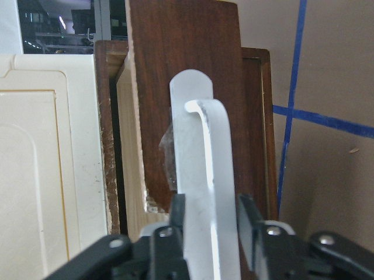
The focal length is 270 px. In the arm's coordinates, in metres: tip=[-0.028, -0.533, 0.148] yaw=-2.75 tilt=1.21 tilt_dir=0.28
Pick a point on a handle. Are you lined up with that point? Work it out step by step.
Handle: pixel (201, 193)
Spot straight below the gripper: (212, 205)
Offset right in the image ≈ -0.010 m
Offset up in the image ≈ 0.004 m
Image right, in the arm's axes = (cos(yaw), sin(yaw)) = (cos(-2.75), sin(-2.75)) = (-0.924, -0.382)
Image up, in the arm's axes = (-sin(yaw), cos(yaw)) = (0.382, -0.924)
Move = offset right × image right + offset up × image up = -0.010 × (-0.924, -0.382) + 0.004 × (0.382, -0.924) = (0.011, 0.000) m
Goal = tip + move = (-0.028, -0.533) + (0.011, 0.000) = (-0.017, -0.533) m
Length of the move = √(0.011² + 0.000²) = 0.011 m
Lined up (within 0.02 m)? 0.011 < 0.02, so yes
